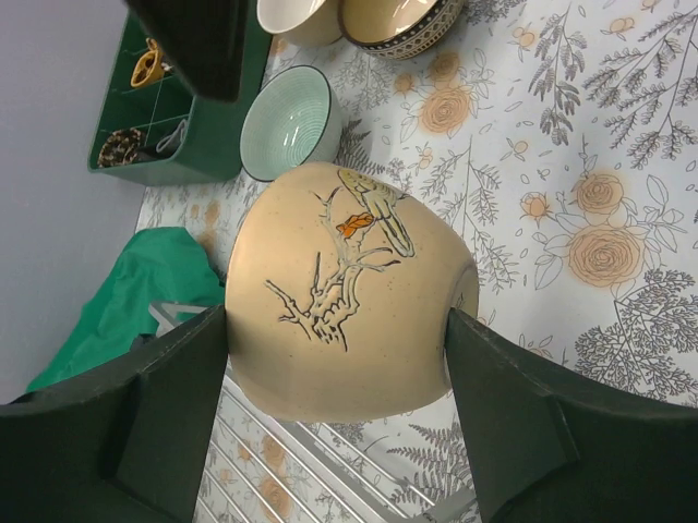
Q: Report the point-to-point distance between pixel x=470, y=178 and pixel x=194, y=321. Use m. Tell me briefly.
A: Just about 0.263 m.
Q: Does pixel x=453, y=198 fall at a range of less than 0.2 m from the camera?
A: No.
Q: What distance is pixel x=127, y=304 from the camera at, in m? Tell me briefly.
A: 0.486 m, roughly.
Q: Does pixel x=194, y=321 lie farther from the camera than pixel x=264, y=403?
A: No.
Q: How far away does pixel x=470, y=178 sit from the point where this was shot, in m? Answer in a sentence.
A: I'd say 0.329 m.
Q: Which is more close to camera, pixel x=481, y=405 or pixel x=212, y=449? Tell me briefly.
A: Looks like pixel x=481, y=405.
